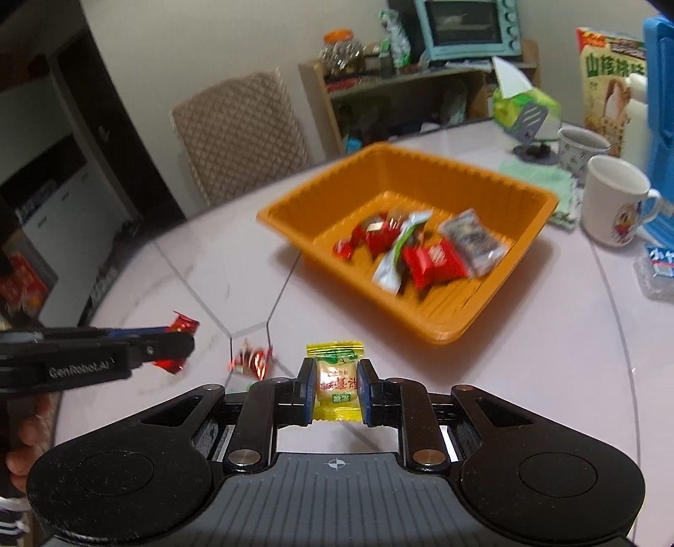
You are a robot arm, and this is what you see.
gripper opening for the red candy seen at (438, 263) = 36 mm
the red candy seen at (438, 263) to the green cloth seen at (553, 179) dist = 244 mm
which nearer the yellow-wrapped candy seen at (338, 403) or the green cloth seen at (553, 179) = the yellow-wrapped candy
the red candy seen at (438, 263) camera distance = 288 mm
